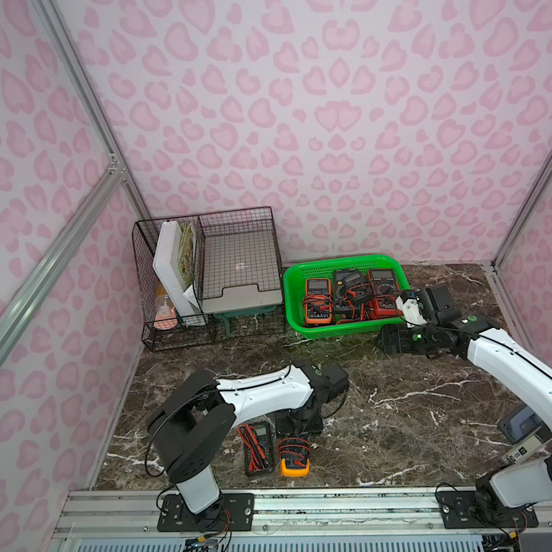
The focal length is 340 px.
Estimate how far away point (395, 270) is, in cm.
109.2
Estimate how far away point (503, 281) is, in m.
1.244
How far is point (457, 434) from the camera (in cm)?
85.8
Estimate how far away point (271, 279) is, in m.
0.912
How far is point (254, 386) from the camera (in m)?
0.531
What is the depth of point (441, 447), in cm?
83.7
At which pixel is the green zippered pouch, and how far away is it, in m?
(241, 271), 0.934 m
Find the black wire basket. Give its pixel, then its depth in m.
(186, 267), 0.976 m
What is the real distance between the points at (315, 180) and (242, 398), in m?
0.727
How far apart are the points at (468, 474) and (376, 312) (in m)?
0.453
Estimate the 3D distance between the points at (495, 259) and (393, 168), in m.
0.551
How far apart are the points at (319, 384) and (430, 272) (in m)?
0.756
